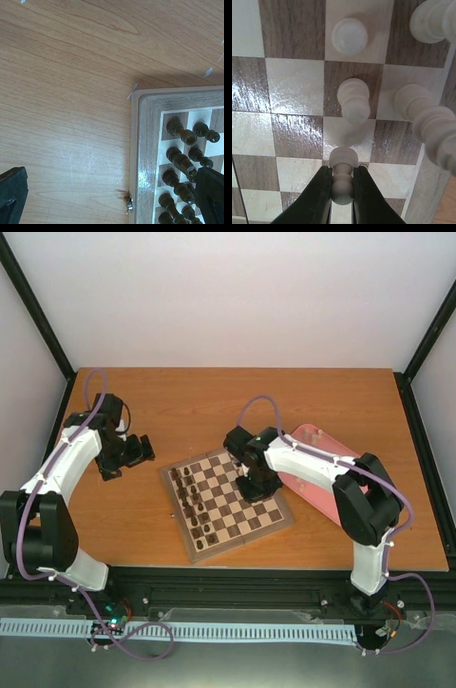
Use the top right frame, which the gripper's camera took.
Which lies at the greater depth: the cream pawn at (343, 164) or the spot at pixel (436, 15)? the cream pawn at (343, 164)
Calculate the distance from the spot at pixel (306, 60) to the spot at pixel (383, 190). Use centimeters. 9.9 cm
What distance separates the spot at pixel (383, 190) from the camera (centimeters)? 12.6 cm
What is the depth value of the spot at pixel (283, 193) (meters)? 0.129 m
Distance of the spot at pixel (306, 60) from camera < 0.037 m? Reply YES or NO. NO
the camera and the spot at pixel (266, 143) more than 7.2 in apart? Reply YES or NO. NO
